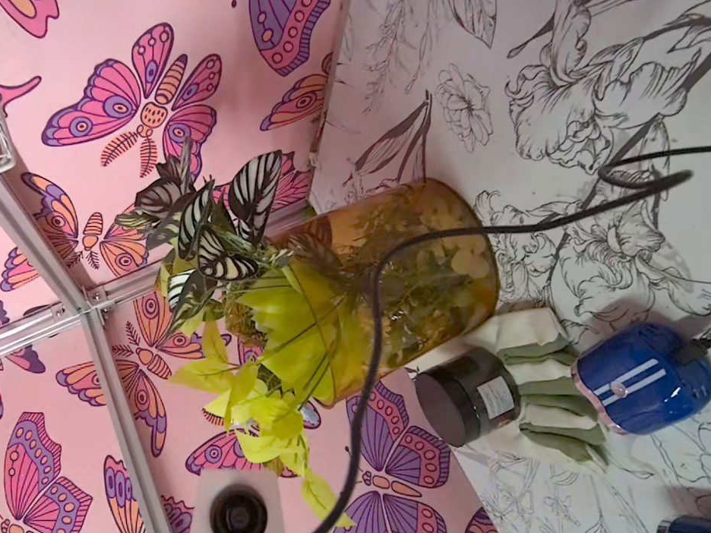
In this photo, of the blue electric shaver at 643,377 and the spot at 438,352, the more distant one is the spot at 438,352.
The Euclidean distance from the blue electric shaver at 643,377 to the spot at 476,521 measures 47.8 centimetres.
Of the spot at 605,226 and the spot at 476,521, the one in front from the camera's view is the spot at 605,226.
In camera coordinates, the spot at 118,499 has a depth of 66.7 centimetres.
